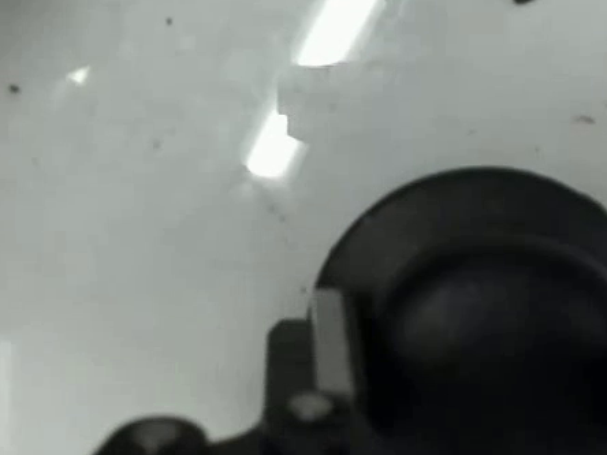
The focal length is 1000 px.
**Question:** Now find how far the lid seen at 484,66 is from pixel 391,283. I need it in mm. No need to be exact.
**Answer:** The straight-line distance between pixel 391,283 and the lid seen at 484,66 is 62 mm.

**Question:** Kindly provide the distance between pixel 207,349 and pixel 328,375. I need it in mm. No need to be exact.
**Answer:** The straight-line distance between pixel 207,349 and pixel 328,375 is 83 mm.

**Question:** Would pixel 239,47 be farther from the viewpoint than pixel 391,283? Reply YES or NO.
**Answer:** YES.

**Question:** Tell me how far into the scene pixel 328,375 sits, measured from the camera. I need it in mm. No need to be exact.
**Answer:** As far as I can tell, pixel 328,375 is 136 mm from the camera.

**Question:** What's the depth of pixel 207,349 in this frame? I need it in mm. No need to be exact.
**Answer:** From where the picture was taken, pixel 207,349 is about 216 mm away.

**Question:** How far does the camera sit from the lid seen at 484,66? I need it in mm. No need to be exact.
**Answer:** The lid seen at 484,66 is at a depth of 200 mm.

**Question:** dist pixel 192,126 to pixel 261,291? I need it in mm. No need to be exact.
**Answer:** Measured in 3D, the distance from pixel 192,126 to pixel 261,291 is 38 mm.

